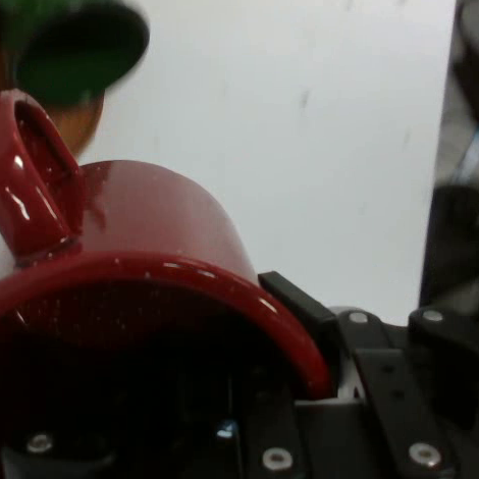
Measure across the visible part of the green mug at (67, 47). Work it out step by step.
Actual size ≈ 8.6 cm
Endpoints: (1, 47), (146, 47)
Apparent size = 146 − 1 = 145 px
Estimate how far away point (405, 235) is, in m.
0.45
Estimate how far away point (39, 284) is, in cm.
11.9
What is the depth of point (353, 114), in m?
0.48
